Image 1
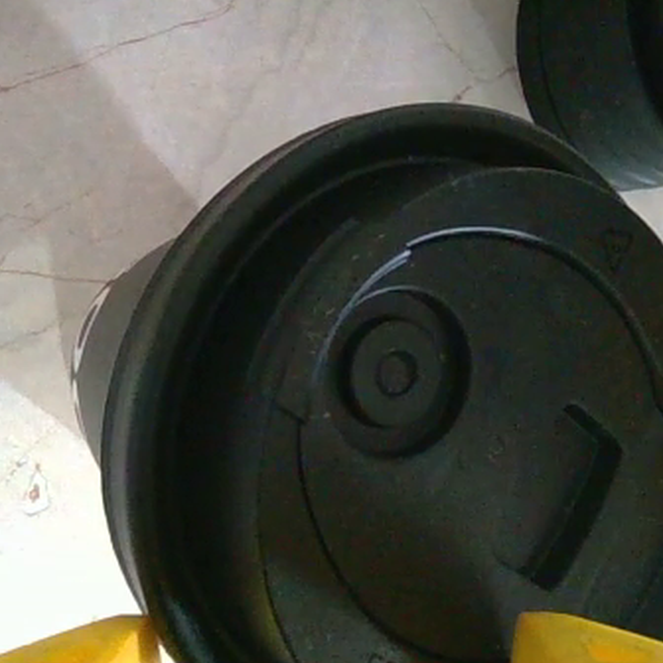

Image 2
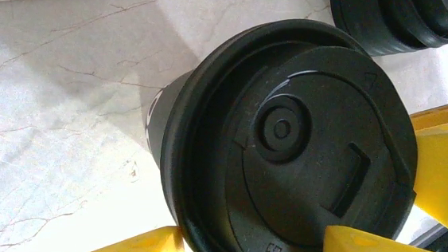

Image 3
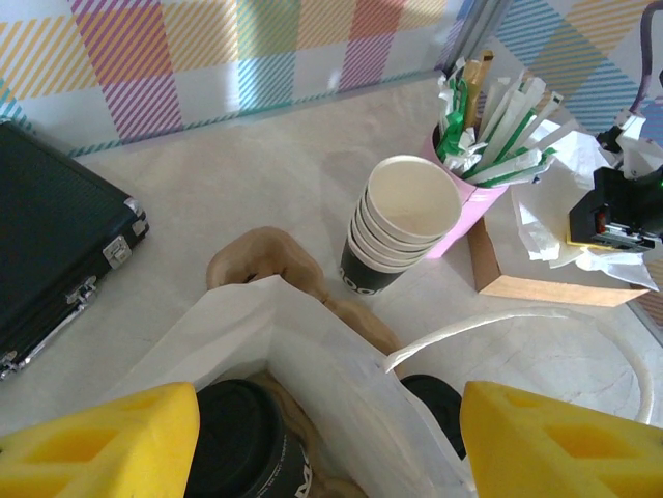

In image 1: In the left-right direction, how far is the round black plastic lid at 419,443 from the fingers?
right: 0.01 m
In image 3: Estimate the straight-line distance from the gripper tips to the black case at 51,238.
0.41 m
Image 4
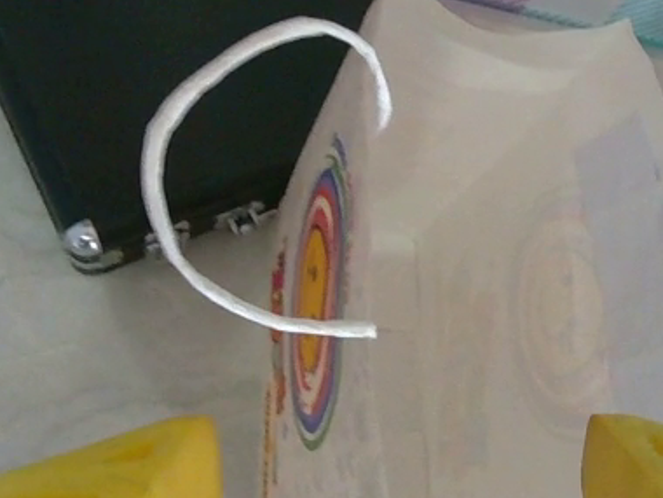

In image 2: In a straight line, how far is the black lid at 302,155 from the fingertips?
0.03 m
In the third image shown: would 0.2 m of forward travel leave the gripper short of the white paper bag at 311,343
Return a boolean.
false
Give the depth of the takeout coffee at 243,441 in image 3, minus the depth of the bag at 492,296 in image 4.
-0.12 m
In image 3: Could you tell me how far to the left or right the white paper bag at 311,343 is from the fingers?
left: 0.01 m
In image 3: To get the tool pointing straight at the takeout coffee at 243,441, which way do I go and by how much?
left: 0.05 m, down: 0.16 m
